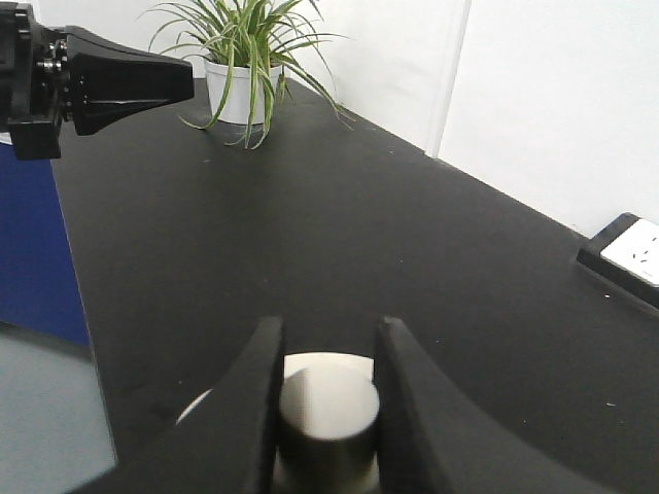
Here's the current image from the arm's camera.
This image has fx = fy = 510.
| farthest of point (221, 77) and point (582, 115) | point (221, 77) |
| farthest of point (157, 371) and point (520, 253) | point (520, 253) |
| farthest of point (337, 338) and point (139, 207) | point (139, 207) |
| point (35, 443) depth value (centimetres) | 122.4 |
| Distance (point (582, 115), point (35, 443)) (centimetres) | 136.2 |
